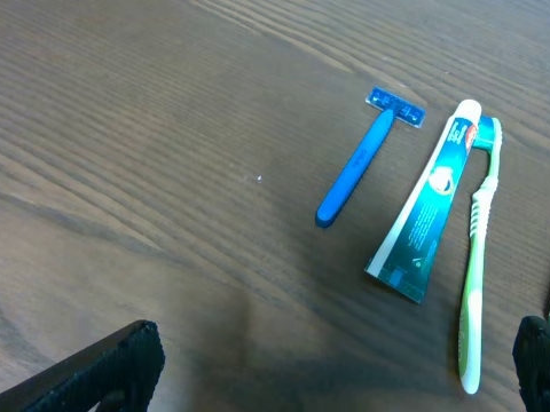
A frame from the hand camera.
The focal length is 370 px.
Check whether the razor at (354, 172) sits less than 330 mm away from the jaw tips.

Yes.

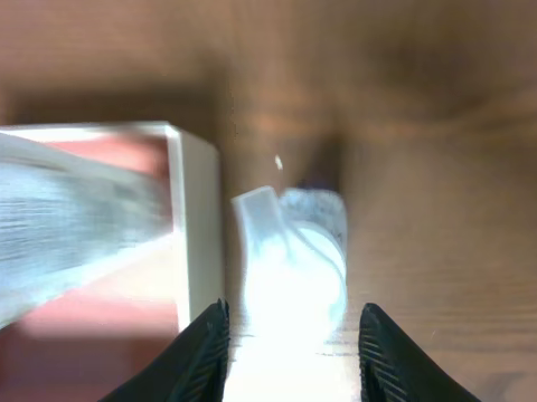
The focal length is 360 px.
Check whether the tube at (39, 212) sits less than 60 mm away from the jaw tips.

No.

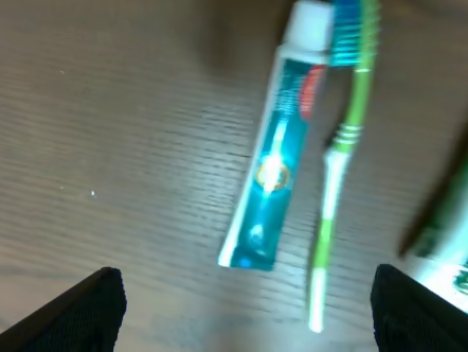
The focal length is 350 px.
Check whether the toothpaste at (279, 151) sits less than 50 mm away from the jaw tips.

No.

